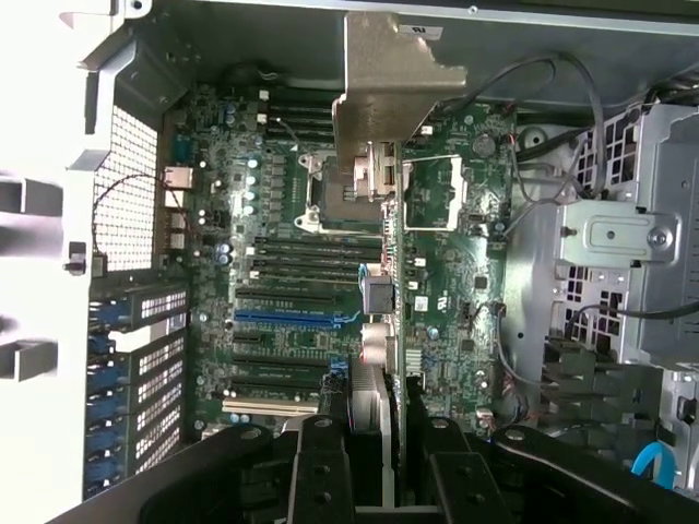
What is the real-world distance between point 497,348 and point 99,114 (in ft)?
1.174

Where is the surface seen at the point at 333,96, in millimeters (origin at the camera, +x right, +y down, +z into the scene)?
(-13, -154, 386)

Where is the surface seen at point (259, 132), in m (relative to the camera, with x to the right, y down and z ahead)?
(-0.080, -0.121, 0.386)

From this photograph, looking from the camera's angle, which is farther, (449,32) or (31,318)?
(31,318)

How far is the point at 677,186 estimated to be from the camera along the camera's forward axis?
31.7cm

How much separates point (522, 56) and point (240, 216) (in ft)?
0.848

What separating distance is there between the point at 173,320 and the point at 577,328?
351 millimetres

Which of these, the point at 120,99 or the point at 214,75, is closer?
the point at 120,99

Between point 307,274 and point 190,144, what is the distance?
0.158 meters

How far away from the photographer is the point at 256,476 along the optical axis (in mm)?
96

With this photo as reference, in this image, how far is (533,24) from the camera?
0.246m

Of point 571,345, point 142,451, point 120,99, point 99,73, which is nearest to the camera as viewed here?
point 99,73

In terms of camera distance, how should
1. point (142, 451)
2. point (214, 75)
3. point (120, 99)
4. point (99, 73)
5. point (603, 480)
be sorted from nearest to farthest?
point (603, 480)
point (99, 73)
point (120, 99)
point (142, 451)
point (214, 75)

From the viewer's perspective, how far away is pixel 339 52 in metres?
0.314

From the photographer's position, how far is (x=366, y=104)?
3.76 inches

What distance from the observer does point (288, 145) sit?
0.387 metres

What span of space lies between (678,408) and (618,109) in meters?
0.253

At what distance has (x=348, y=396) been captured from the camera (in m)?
0.127

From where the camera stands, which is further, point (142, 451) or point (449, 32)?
point (142, 451)

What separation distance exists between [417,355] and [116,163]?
28.5 cm

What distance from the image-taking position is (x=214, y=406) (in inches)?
15.61

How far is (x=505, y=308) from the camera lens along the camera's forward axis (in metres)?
0.375

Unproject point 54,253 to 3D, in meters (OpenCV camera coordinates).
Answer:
(-0.280, -0.013, 0.405)
